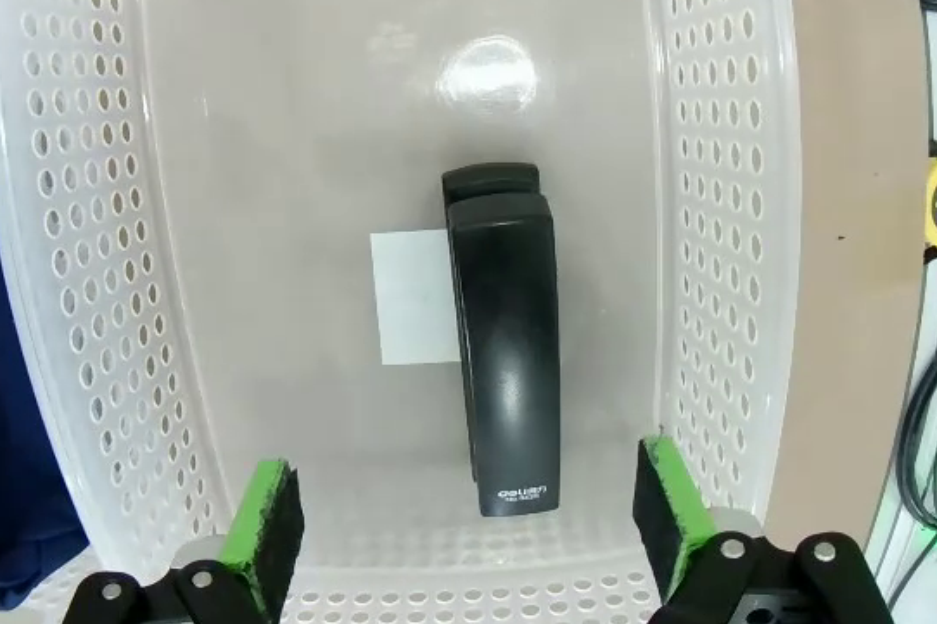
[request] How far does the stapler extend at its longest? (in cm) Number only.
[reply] 11.9
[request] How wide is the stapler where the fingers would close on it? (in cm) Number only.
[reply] 2.9
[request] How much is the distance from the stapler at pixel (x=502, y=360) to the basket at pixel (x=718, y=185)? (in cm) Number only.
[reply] 8.8
